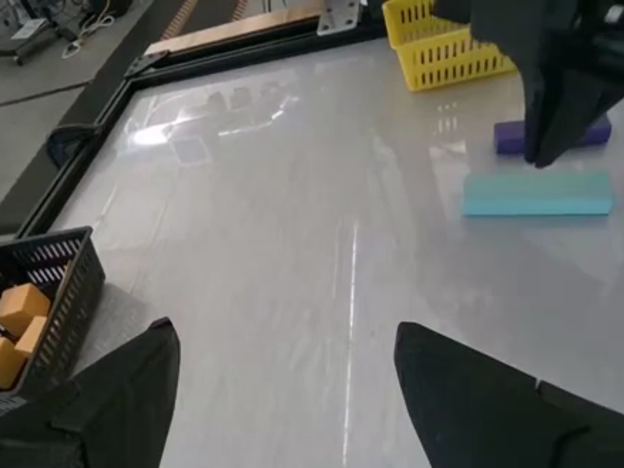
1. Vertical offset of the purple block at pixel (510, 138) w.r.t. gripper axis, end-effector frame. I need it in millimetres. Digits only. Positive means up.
+23
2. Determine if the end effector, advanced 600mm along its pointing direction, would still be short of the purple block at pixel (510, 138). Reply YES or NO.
NO
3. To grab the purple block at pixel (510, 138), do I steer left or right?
right
